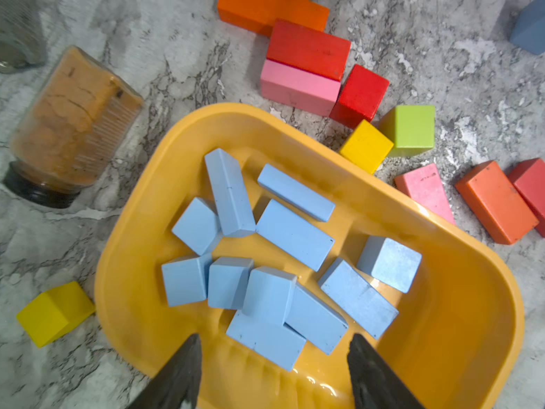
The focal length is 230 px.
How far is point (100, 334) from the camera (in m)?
0.20
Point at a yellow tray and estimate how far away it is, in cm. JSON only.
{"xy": [450, 344], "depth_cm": 16.1}
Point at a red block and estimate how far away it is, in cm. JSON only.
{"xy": [536, 185], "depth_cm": 18.5}
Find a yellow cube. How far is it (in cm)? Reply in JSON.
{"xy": [63, 306], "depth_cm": 17.9}
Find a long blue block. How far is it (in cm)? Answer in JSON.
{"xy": [341, 282], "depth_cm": 18.3}
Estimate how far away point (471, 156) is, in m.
0.20
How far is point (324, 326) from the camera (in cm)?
18.5
